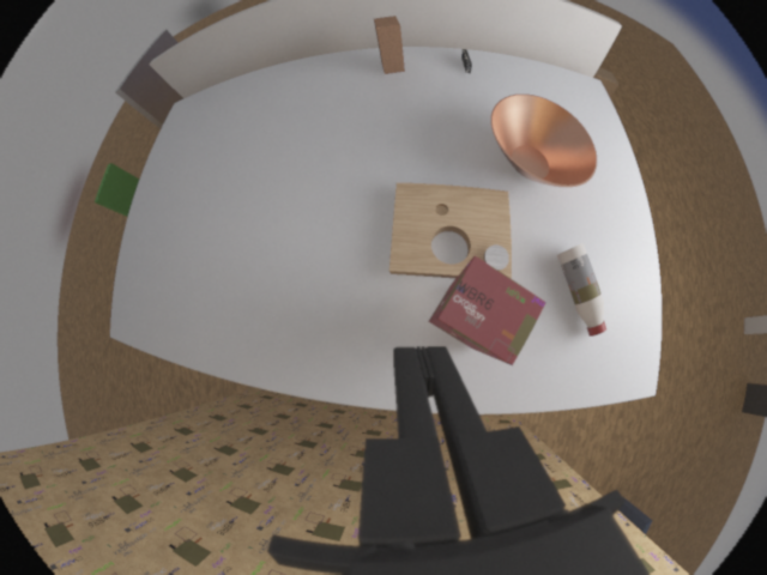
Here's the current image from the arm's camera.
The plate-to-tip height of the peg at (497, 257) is 0.9 centimeters.
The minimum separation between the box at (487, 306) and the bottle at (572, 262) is 11.7 centimeters.
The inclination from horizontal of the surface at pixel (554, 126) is 56 deg.
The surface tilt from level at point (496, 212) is 0 deg.
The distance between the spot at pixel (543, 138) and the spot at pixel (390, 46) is 31.5 centimeters.
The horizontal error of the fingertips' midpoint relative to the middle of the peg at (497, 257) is 14.3 centimeters.
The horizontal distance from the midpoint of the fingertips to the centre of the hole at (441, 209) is 17.2 centimeters.
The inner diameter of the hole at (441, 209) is 1.8 centimeters.
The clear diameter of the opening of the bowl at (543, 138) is 16.6 centimeters.
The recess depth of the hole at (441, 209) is 0.8 centimeters.
